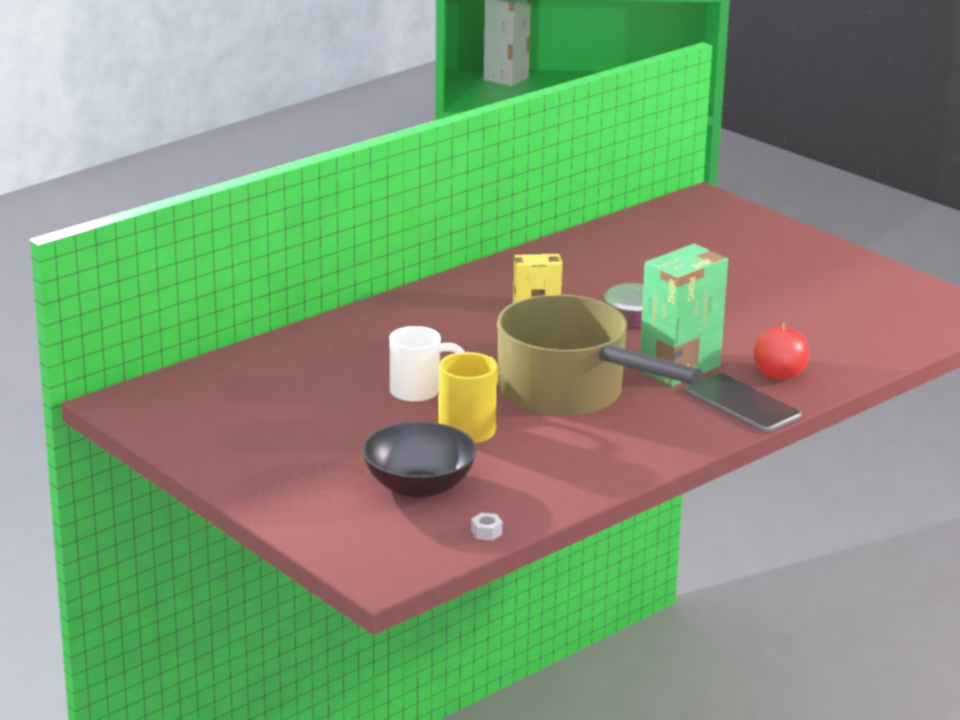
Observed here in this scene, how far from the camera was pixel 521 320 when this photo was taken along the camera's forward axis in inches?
120.92

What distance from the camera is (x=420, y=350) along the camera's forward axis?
2969 millimetres

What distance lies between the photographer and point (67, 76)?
571.8 centimetres

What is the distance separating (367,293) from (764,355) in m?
0.61

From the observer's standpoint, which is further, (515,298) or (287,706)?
(287,706)

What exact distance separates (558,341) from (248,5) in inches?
125.21

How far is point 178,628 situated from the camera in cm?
328.4

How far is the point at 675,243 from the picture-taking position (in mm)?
3472

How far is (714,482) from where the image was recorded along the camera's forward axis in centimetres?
446.8

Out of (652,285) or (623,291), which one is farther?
(623,291)

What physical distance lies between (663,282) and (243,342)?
1.943 ft

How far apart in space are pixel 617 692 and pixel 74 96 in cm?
260.4

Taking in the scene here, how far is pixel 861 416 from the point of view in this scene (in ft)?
15.49

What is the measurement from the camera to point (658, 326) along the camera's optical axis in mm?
3034

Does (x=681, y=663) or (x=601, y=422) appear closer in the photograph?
(x=601, y=422)

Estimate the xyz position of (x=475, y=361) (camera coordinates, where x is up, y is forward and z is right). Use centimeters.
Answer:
(-0.2, 292.4, -0.6)

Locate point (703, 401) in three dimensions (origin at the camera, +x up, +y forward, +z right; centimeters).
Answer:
(-5.5, 300.8, 29.5)
